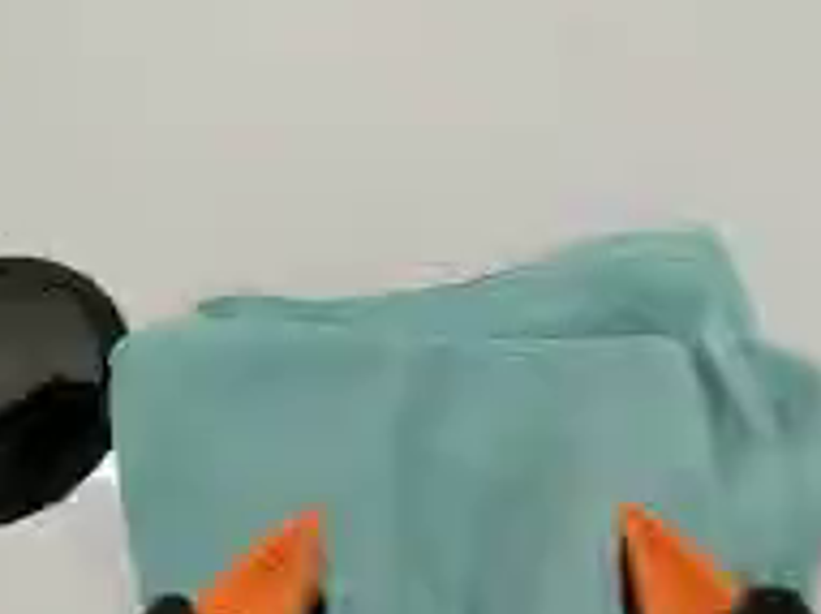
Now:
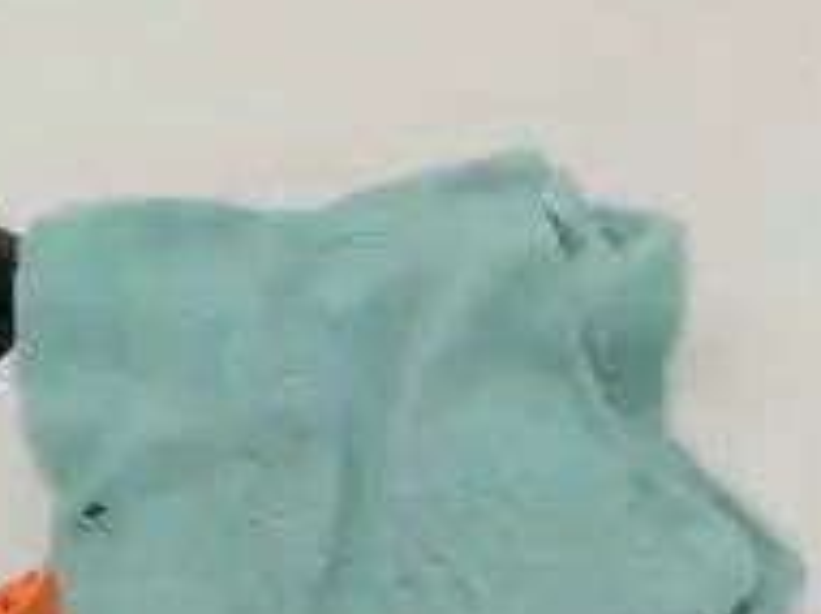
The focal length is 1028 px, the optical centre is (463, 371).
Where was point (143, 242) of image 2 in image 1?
[254, 383]
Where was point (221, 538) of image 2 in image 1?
out of view
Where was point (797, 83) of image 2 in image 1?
out of view
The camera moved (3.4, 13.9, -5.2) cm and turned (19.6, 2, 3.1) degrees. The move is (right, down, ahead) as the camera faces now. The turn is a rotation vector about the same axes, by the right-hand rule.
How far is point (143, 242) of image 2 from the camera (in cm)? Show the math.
Match in image 1: (254, 383)
Lens distortion: small
Without the rotation = (254, 383) rotated by (-19.6, -2, -3.1) degrees = (211, 766)
Disparity in y = 766 - 242 = 524 px
Pixels from centre = 766 - 371 = 395 px
Depth = (focal length * move down - pixels from centre * move ahead) / disparity = (1028 * 13.9 - 395 * (-5.2)) / 524 = (14289.2 - (-2054)) / 524 = 16343.2 / 524 = 31.2 cm
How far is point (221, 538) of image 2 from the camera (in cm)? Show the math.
Match in image 1: out of view, so can't triangulate
Depth: about 25.2 cm
